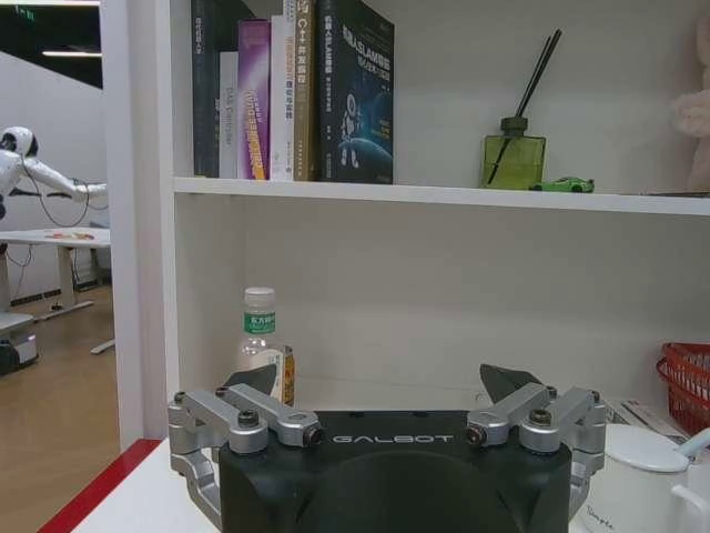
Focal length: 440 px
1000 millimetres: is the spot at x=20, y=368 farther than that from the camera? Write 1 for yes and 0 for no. 1
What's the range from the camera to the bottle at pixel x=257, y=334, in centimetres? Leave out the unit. 57
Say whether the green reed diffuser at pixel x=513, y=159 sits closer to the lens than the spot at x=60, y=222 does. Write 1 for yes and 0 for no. 1
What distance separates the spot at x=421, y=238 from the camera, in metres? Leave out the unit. 0.74
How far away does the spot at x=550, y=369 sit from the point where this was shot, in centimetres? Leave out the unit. 75
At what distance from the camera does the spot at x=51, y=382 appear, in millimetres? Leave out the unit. 2443
